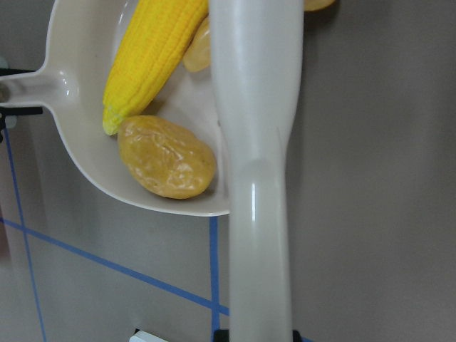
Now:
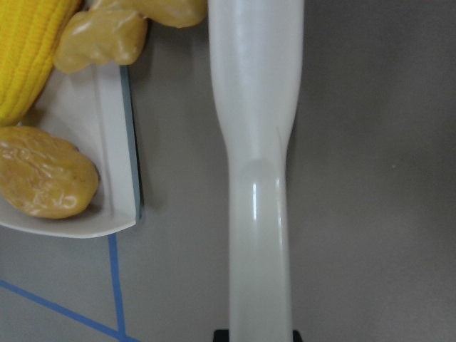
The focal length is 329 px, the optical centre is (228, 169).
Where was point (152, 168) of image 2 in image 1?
hidden
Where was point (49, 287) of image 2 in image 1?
[146, 259]
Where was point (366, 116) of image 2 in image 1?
out of view
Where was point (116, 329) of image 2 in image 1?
[209, 299]
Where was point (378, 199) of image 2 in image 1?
out of view
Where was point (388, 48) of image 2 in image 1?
out of view
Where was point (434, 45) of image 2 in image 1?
out of view
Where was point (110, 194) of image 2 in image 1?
[222, 176]
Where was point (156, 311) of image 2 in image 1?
hidden
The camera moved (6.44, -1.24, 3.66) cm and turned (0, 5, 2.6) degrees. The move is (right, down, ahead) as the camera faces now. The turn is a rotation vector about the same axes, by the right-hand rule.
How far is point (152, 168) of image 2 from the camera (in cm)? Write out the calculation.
Same point in image 1: hidden, so can't triangulate
Depth by eye ≈ 25.4 cm
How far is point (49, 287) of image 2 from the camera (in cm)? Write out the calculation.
Same point in image 1: (146, 259)
Lens distortion: small
With the camera's turn undone = (146, 259) rotated by (0, -5, -2.6) degrees = (119, 266)
Disparity in x = 119 - 49 = 70 px
Pixels from centre = 119 - 228 = -109 px
Depth = (focal length × move right - pixels from centre × move ahead) / disparity = (329 × 6.44 - (-109) × 3.66) / 70 = (2118.76 - (-398.94)) / 70 = 2517.7 / 70 = 36.0 cm
